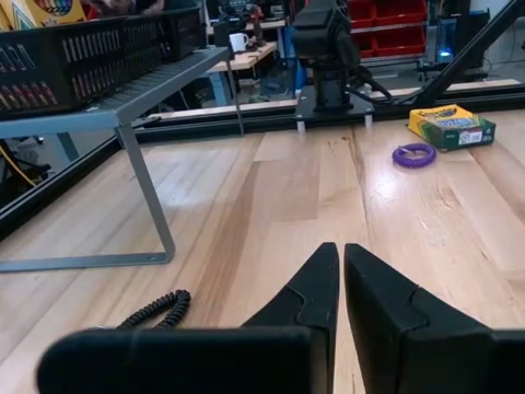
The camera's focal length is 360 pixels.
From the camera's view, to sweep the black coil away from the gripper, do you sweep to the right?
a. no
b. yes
a
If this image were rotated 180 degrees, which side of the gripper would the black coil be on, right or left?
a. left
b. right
b
